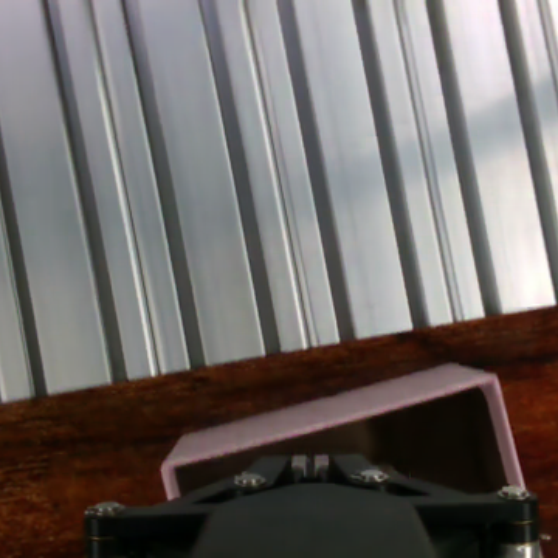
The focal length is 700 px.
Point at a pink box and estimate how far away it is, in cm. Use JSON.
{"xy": [422, 420], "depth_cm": 36.8}
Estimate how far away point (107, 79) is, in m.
0.367
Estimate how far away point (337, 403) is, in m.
0.335
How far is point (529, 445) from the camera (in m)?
0.377
